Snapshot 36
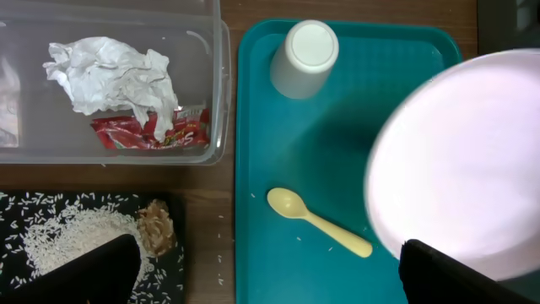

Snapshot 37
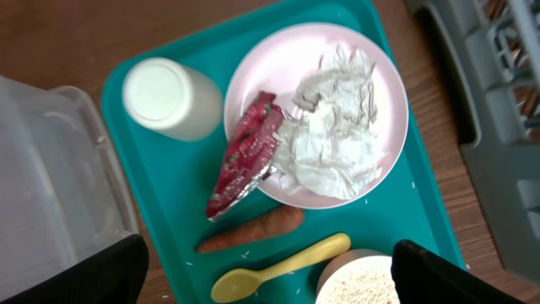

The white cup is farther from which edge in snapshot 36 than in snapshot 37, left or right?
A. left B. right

A.

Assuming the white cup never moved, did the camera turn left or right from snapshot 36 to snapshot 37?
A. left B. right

B.

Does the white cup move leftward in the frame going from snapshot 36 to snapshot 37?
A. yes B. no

A.

